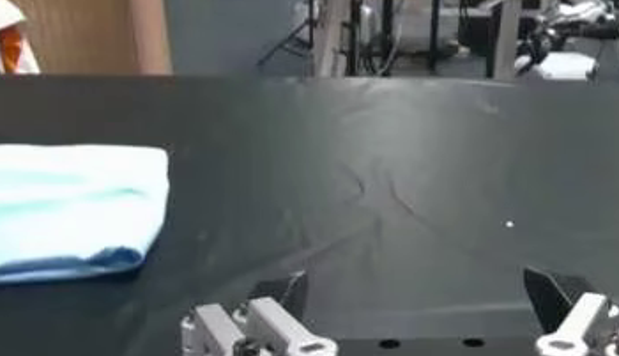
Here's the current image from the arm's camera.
the spot at (246, 50) camera distance (m): 3.88
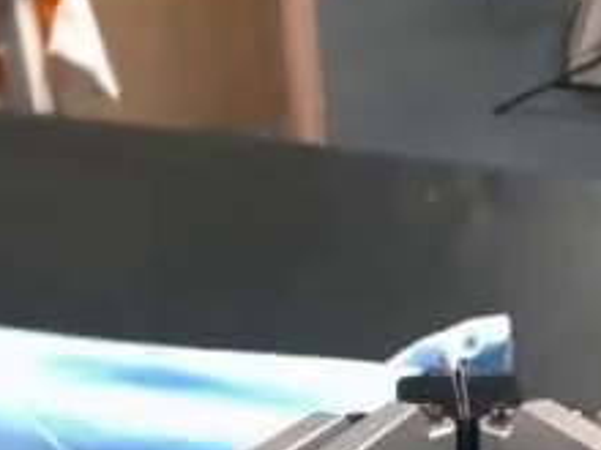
the spot at (460, 140) camera distance (m): 2.26
